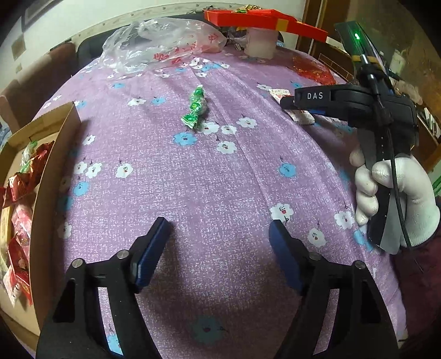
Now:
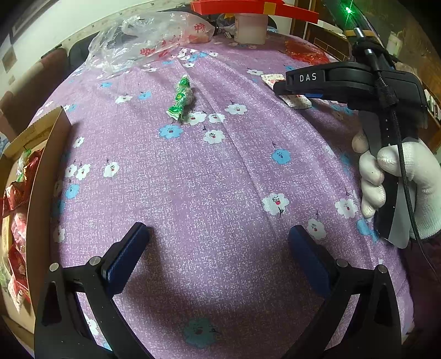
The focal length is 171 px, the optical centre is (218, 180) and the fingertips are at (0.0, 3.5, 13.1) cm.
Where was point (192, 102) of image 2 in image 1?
[205, 112]
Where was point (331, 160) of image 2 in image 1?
[333, 176]
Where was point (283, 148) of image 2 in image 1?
[289, 162]
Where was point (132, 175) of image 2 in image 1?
[146, 178]
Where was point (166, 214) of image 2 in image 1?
[180, 217]
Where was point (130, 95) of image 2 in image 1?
[144, 99]
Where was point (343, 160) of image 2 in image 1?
[342, 176]
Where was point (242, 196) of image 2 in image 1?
[252, 204]
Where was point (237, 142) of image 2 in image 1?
[248, 155]
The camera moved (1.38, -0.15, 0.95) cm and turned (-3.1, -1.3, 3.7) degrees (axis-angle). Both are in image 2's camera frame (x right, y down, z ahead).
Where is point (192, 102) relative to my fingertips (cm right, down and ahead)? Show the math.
Same point in image 1: (205, 112)
Lens distortion: too large to triangulate
Depth by eye ≈ 18.7 cm
Right of the camera ≈ -3.1 cm
Down from the camera ≈ -9.3 cm
From the fingertips = (right, down, depth) − fingertips = (-3.1, -9.3, 18.7) − (0.0, 3.5, 13.1) = (-3.1, -12.8, 5.6) cm
Would closing now pinch that exact spot? no
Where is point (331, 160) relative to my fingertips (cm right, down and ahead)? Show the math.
Same point in image 1: (333, 176)
Lens distortion: too large to triangulate
Depth by eye ≈ 13.8 cm
Right of the camera ≈ 11.0 cm
Down from the camera ≈ -2.0 cm
From the fingertips = (right, down, depth) − fingertips = (11.0, -2.0, 13.8) − (0.0, 3.5, 13.1) = (11.0, -5.5, 0.7) cm
Would closing now pinch that exact spot? no
